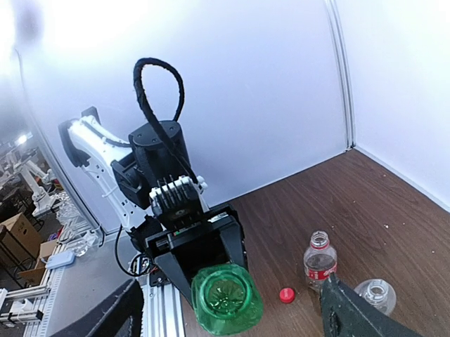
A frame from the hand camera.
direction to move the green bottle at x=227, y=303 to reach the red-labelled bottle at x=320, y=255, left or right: right
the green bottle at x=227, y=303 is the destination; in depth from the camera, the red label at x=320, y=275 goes closer
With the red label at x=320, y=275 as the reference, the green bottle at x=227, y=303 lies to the left in the picture.
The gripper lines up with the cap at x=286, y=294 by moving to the right.
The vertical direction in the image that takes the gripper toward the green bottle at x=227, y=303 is down.
